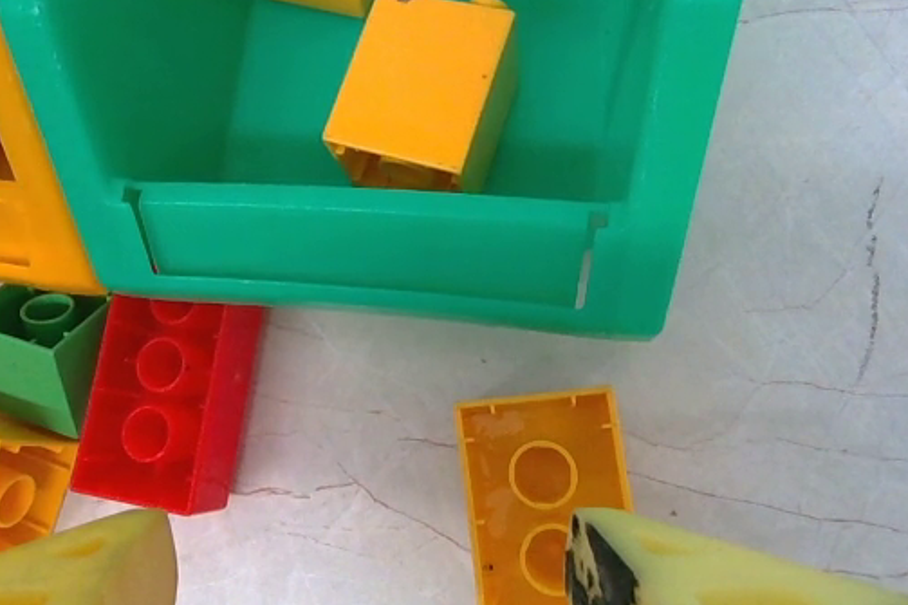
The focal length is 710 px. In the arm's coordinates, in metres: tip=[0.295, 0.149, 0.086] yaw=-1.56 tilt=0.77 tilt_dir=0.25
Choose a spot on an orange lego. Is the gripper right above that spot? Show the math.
Orange lego: pixel (540, 456)
Going straight down, the gripper lands at: (442, 519)
Offset right in the picture: about 0.023 m
Offset up in the picture: about 0.014 m
Picture right, in the arm's axes = (cos(yaw), sin(yaw)) = (cos(-1.56), sin(-1.56)) = (0.011, -1.000)
Picture up, in the arm's axes = (-sin(yaw), cos(yaw)) = (1.000, 0.011)
Move = offset right * picture right + offset up * picture up = 0.023 * (0.011, -1.000) + 0.014 * (1.000, 0.011) = (0.014, -0.023) m
New position = tip + move = (0.295, 0.149) + (0.014, -0.023) = (0.309, 0.126) m
Length of the move = sqrt(0.014^2 + (-0.023)^2) = 0.027 m
Lined up (within 0.02 m)? 0.027 >= 0.02, so no
